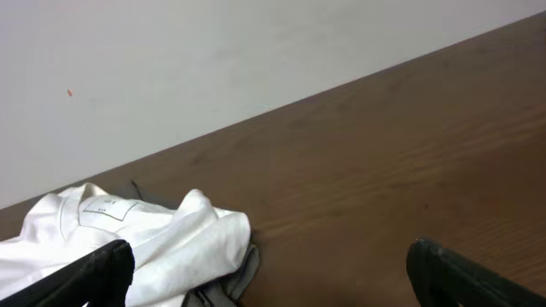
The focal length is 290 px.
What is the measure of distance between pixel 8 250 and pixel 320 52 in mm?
560

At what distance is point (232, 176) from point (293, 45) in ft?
0.97

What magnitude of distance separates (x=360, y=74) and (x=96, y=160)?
0.58 meters

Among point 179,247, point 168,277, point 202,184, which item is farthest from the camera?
point 202,184

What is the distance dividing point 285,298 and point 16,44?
56.6cm

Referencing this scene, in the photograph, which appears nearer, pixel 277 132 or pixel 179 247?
pixel 179 247

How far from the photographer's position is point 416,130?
43.0 cm

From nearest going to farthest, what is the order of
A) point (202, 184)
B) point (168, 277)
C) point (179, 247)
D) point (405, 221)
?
point (168, 277), point (179, 247), point (405, 221), point (202, 184)

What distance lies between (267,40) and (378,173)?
0.34 m

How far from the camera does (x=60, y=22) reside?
1.535ft

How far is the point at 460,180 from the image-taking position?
1.075 feet

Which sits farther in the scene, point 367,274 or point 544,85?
point 544,85

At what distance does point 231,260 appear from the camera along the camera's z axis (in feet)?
0.83

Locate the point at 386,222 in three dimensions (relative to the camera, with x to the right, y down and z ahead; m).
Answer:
(0.119, 0.072, 0.305)

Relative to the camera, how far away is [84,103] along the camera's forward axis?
529 mm

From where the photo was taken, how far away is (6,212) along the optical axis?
0.56 m

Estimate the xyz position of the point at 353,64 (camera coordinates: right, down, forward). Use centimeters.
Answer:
(17.4, -19.3, 63.1)

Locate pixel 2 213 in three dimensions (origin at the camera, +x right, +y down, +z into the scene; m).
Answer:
(-0.520, 0.116, 0.553)

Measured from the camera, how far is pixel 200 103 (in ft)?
1.91

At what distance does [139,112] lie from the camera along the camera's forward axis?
56.0 centimetres

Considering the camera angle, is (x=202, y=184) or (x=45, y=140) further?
(x=45, y=140)

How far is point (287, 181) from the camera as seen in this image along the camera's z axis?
40.8cm

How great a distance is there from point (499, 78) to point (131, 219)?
0.59 meters
